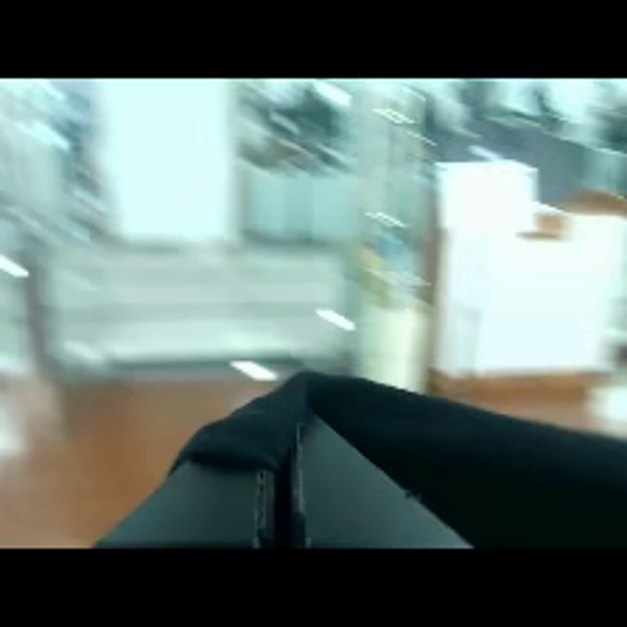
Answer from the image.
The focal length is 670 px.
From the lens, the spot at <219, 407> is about 1.4 meters away.
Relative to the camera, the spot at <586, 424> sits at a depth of 1.5 meters.
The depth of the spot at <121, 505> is 1.1 meters.
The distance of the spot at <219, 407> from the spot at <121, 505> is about 0.4 meters.
